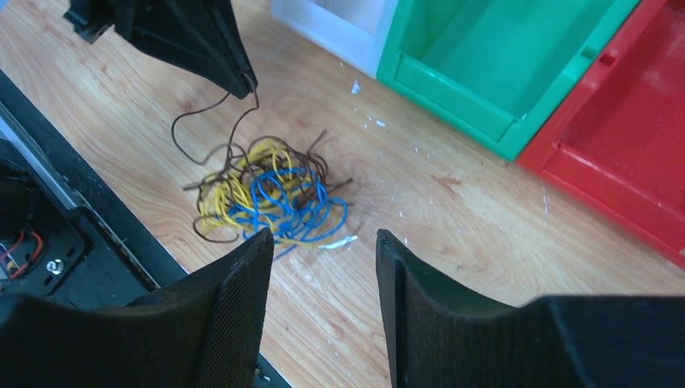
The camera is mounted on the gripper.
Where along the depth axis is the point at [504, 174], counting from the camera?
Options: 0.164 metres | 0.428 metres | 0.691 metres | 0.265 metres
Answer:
0.265 metres
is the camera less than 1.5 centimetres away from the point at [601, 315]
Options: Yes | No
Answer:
No
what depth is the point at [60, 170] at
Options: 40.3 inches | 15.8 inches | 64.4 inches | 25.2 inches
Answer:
15.8 inches
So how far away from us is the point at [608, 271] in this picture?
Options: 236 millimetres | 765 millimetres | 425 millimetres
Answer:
236 millimetres
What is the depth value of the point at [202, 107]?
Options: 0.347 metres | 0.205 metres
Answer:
0.347 metres
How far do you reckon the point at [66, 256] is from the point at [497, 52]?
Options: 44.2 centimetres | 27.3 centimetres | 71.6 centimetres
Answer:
44.2 centimetres
